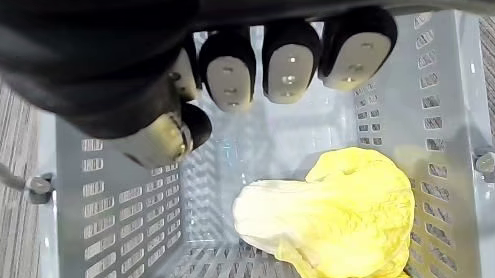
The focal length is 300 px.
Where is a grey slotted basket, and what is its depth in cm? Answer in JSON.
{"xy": [147, 263], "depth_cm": 26.3}
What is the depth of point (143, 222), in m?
0.262
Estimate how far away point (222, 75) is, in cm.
9.2
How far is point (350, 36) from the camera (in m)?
0.078
